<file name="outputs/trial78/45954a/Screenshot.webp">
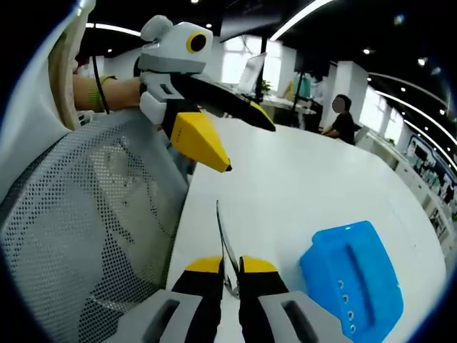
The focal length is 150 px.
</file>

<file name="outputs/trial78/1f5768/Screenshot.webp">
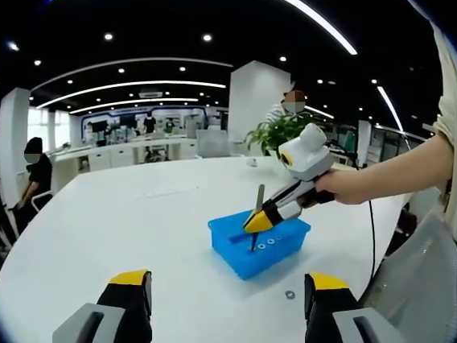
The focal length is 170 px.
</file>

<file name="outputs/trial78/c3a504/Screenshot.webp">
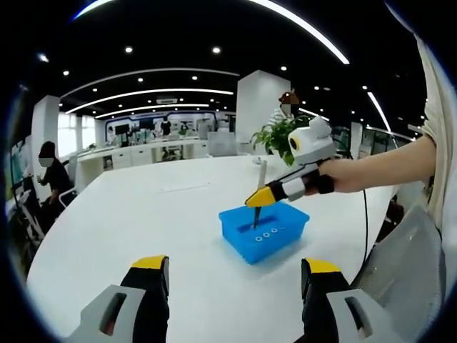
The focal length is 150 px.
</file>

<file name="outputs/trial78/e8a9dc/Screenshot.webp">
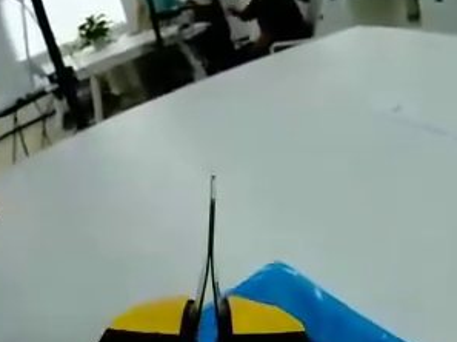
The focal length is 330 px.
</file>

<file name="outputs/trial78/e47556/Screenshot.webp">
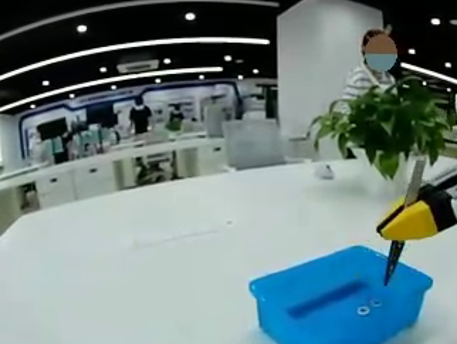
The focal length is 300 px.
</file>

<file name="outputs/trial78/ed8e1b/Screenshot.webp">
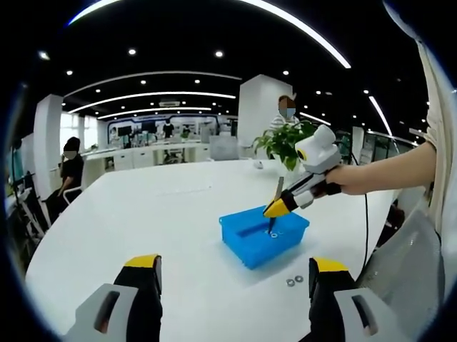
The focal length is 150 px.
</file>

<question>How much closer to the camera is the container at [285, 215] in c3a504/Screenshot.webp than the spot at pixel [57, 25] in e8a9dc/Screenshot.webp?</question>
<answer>299 cm</answer>
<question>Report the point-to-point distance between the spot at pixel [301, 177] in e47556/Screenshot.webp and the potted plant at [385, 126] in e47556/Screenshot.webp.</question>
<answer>approx. 43 cm</answer>
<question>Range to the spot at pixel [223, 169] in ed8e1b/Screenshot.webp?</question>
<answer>approx. 97 cm</answer>
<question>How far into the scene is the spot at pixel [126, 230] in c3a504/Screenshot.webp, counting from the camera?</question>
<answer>approx. 30 cm</answer>
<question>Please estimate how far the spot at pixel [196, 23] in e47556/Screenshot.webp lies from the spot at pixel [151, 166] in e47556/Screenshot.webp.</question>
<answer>approx. 245 cm</answer>
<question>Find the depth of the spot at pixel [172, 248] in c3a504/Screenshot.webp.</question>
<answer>approx. 27 cm</answer>
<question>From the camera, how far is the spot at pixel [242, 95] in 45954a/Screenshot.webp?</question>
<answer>approx. 63 cm</answer>
